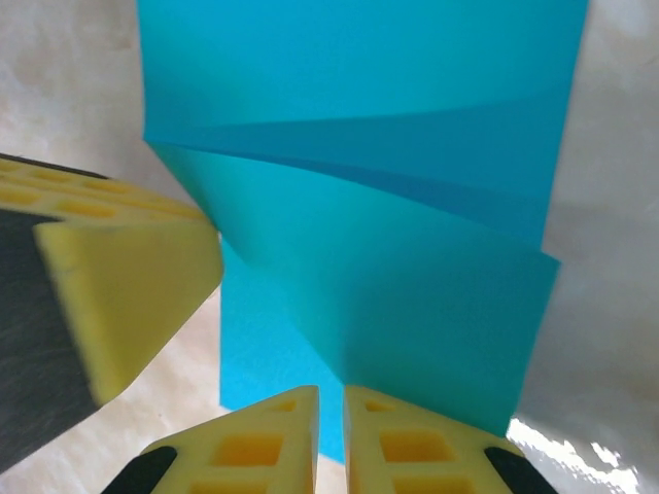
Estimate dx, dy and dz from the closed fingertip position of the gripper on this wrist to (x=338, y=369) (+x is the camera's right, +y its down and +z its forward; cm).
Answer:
(0.2, -0.1, 2.5)

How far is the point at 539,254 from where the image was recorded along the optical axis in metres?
0.088

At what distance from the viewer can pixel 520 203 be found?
0.088 meters

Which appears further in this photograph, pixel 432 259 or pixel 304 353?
pixel 304 353

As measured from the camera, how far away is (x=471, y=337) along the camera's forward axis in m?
0.095

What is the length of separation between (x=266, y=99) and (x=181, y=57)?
0.035m

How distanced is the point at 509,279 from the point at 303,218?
54 millimetres

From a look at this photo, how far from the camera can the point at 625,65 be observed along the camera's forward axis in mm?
76

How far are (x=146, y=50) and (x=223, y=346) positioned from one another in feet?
0.337

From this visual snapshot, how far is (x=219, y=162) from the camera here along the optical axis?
0.402 feet

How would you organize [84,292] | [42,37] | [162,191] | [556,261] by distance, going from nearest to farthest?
[84,292] → [556,261] → [162,191] → [42,37]

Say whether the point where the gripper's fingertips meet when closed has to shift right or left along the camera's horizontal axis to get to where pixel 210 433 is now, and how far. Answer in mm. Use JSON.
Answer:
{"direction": "left", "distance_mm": 21}

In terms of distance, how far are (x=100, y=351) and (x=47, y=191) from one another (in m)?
0.037

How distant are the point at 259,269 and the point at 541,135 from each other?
0.275 feet

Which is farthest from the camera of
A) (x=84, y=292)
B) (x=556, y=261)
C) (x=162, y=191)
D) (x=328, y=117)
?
(x=162, y=191)

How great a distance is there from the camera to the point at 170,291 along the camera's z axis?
0.270 ft

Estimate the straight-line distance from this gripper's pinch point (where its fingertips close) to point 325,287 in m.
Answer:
0.031

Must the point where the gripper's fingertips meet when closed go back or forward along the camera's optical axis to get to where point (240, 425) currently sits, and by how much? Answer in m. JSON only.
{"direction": "back", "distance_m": 0.023}

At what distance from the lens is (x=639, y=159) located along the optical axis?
0.252ft

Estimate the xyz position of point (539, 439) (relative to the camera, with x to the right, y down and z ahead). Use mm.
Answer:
(49, 44, 94)

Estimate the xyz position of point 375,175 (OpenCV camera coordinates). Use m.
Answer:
(0.012, -0.019, 0.104)

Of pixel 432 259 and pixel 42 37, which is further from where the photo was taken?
pixel 42 37

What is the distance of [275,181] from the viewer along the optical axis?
11.5cm

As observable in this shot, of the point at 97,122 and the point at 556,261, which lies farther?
the point at 97,122

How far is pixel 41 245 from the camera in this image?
0.197ft

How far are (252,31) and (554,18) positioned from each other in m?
0.076

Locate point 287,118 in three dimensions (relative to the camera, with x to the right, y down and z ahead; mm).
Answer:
(-12, -37, 113)
